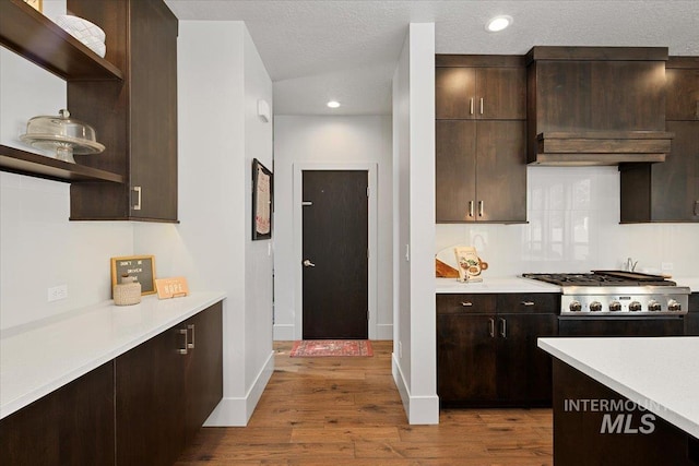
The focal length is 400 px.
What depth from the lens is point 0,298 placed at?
163cm

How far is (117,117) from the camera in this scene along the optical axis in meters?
2.05

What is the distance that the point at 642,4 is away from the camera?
2469mm

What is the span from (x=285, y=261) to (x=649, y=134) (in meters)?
3.61

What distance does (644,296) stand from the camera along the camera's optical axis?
9.32ft

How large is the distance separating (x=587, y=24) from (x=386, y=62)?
4.70 feet

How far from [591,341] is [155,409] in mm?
1785

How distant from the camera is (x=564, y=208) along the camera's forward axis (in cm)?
352

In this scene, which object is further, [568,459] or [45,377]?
[568,459]

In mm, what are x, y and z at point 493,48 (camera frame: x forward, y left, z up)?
(3062, -1089, 1400)

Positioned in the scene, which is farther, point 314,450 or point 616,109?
point 616,109

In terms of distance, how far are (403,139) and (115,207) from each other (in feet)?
6.45

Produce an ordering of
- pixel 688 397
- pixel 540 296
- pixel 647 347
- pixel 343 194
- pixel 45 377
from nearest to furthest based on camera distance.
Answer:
pixel 688 397 → pixel 45 377 → pixel 647 347 → pixel 540 296 → pixel 343 194

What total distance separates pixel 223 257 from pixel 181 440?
1.09 meters

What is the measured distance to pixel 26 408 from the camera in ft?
3.47

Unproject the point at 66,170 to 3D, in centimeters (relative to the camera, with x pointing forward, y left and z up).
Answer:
(167, 117, 26)

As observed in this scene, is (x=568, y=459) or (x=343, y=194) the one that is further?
(x=343, y=194)

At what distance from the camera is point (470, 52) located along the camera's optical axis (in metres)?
3.14

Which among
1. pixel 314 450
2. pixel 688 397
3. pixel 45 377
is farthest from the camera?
pixel 314 450

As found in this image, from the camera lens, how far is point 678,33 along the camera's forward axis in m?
2.85

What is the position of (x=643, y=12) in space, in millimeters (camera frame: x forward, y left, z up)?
(2557, -1864, 1397)

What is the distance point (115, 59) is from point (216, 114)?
27.1 inches

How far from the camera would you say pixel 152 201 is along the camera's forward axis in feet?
7.53
